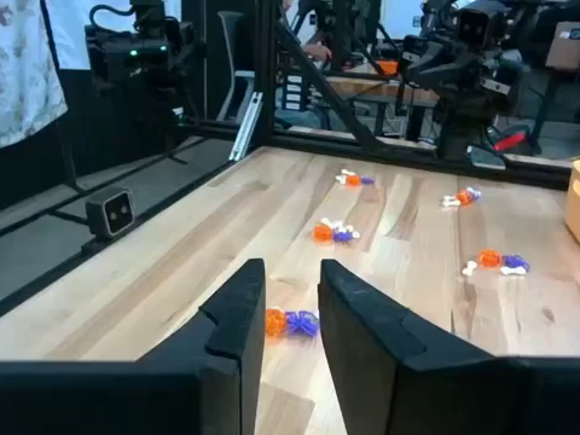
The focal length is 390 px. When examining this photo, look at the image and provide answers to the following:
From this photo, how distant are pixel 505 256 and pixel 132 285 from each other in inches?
16.13

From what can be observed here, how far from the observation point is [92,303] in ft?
1.140

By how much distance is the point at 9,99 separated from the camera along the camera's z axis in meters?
2.066

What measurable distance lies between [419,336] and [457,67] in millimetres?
532

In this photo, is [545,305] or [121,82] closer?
[545,305]

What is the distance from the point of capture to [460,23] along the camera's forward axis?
53.4 centimetres

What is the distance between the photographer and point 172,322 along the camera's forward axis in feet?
1.102

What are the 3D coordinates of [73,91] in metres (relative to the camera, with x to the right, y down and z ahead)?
(-1.481, -0.863, 2.550)

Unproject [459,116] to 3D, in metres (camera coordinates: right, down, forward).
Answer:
(0.285, -0.171, 0.680)

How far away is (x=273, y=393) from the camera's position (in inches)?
11.01

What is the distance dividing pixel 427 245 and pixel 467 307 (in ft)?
0.362

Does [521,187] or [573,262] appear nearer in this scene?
[573,262]

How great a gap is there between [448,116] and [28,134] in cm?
242.2

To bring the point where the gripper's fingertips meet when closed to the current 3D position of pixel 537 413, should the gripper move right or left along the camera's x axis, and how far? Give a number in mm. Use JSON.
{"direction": "right", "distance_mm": 21}

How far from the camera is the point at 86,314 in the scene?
334mm

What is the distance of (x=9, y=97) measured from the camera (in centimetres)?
206.3

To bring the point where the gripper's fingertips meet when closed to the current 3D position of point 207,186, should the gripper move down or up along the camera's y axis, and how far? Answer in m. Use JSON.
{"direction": "up", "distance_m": 0.067}

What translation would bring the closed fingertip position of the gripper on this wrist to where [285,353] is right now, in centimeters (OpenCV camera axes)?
(-0.6, 9.0, 20.4)

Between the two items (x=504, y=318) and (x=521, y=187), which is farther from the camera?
(x=521, y=187)

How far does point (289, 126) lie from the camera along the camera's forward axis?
85.7cm

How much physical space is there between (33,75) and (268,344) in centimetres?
254.2

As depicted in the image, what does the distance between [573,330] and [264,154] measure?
1.816 ft

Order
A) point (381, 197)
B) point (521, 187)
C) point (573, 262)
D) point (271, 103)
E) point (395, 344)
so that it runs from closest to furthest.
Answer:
point (395, 344) < point (573, 262) < point (381, 197) < point (521, 187) < point (271, 103)

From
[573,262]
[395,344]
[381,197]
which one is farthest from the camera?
[381,197]

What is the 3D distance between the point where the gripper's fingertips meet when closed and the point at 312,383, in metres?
0.208

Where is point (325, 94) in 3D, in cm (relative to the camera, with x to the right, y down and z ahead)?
(6.4, -22.6, 72.7)

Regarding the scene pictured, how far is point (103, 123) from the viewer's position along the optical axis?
2.846 m
